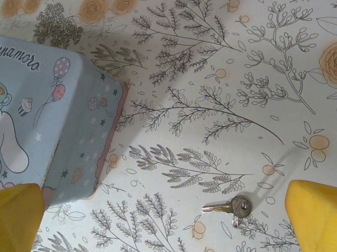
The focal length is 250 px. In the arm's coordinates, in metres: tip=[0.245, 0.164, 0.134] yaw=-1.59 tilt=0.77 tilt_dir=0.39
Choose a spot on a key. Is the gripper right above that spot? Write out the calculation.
Key: pixel (229, 207)
Where the gripper would land: (216, 178)
Offset right in the image ≈ 0.009 m
Offset up in the image ≈ -0.023 m
Image right, in the arm's axes = (cos(yaw), sin(yaw)) = (cos(-1.59), sin(-1.59)) = (-0.019, -1.000)
Image up, in the arm's axes = (-sin(yaw), cos(yaw)) = (1.000, -0.019)
Move = offset right × image right + offset up × image up = 0.009 × (-0.019, -1.000) + (-0.023) × (1.000, -0.019) = (-0.023, -0.009) m
New position = tip + move = (0.245, 0.164) + (-0.023, -0.009) = (0.222, 0.155) m
Distance to move = √((-0.023)² + (-0.009)²) = 0.025 m
Lined up (within 0.02 m)? 0.025 ≥ 0.02, so no
